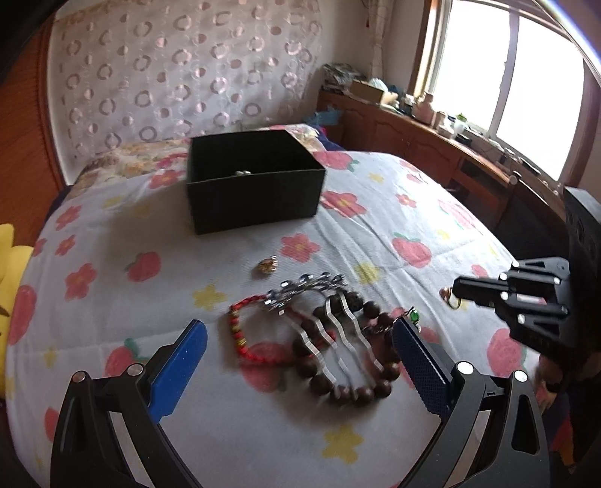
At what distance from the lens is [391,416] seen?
115 mm

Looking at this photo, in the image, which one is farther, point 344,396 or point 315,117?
point 315,117

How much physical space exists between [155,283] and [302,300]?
0.395 ft

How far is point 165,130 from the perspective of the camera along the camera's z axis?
4.884 feet

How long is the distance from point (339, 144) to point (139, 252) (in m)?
1.97

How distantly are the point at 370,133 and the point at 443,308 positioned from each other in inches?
67.32

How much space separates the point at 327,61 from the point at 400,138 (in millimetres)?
1174

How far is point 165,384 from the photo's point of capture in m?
0.06

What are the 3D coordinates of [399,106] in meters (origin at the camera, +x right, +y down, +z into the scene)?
(0.793, -1.193, 1.448)

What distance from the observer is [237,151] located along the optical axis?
270 millimetres

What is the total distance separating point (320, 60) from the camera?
1577 mm

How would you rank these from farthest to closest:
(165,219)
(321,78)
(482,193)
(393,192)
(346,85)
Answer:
(321,78)
(346,85)
(482,193)
(393,192)
(165,219)

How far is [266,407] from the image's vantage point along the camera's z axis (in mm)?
114

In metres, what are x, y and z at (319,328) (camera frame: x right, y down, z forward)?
(0.013, 0.049, 0.149)

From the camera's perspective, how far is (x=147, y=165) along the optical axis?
830mm

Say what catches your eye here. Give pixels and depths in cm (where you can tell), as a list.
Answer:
- black box (255, 180): 18.6 cm
- red cord bracelet (244, 334)
- silver hair comb (334, 322): 16.0 cm

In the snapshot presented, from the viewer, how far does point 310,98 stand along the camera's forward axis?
1844mm

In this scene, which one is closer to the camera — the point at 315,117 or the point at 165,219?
the point at 165,219
